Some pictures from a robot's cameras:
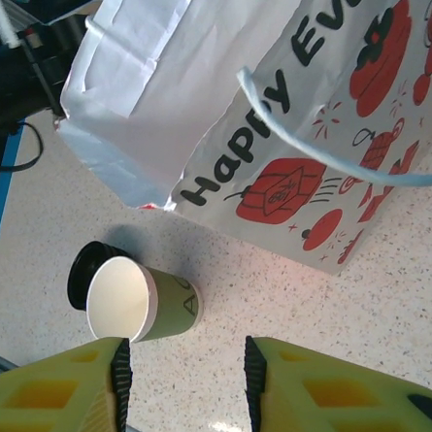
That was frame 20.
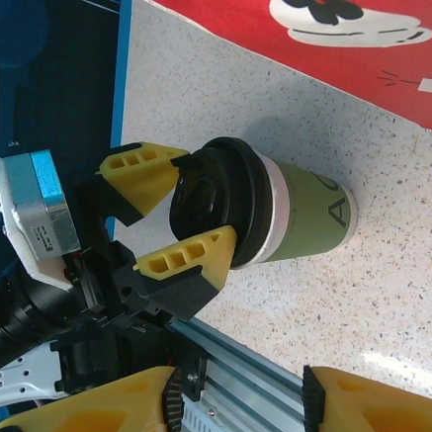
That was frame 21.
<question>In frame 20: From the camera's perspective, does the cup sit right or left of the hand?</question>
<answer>left</answer>
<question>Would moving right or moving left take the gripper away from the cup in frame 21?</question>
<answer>left</answer>
